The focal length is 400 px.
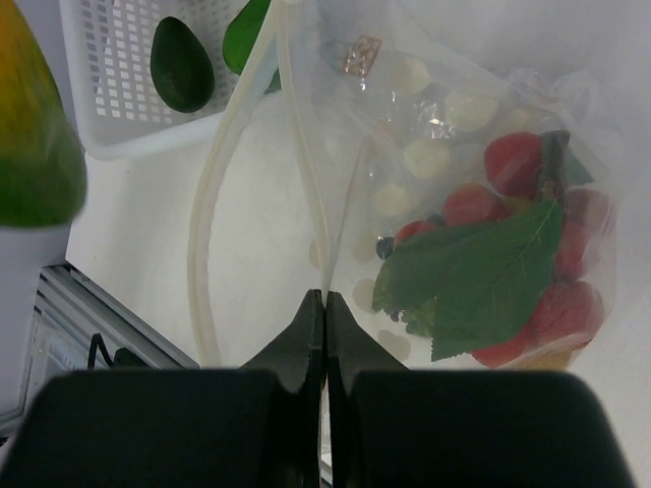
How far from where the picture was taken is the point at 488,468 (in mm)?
29

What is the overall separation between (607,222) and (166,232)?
0.447 metres

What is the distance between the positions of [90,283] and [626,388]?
0.645 metres

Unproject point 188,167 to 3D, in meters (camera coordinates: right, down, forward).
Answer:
(-0.163, -0.094, 0.459)

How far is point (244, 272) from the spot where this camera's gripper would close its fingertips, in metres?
0.300

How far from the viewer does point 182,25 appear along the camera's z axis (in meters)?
0.398

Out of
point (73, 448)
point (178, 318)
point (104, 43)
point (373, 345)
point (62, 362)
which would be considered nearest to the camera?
point (73, 448)

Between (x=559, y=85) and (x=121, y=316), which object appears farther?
(x=121, y=316)

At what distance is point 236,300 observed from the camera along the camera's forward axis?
0.444 metres

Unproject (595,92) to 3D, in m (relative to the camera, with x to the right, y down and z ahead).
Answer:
(0.185, -0.109, 0.274)

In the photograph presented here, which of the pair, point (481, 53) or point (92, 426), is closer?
point (92, 426)

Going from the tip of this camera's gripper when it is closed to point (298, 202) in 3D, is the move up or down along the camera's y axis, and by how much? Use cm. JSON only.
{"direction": "up", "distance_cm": 6.5}

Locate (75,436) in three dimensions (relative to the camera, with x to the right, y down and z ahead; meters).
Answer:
(-0.020, 0.015, 0.031)

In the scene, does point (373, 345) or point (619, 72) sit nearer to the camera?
point (373, 345)

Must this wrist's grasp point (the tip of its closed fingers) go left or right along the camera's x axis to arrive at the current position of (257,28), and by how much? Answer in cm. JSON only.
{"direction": "left", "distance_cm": 5.5}

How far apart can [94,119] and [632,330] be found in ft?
1.602

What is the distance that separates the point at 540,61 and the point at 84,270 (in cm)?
60.9

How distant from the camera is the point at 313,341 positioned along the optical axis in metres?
0.096

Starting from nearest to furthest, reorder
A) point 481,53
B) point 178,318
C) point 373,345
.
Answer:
point 373,345, point 481,53, point 178,318

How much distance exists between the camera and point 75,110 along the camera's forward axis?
0.377 meters

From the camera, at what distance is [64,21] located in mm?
374

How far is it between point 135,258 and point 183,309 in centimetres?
10.2

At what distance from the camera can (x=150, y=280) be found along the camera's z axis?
50.9 centimetres

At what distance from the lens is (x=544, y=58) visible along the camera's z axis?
287 mm

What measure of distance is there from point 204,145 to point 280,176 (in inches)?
4.26

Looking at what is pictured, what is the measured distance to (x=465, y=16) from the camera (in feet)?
1.015

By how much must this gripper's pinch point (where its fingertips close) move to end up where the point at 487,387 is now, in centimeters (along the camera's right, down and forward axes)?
(1.5, -0.8, -11.6)
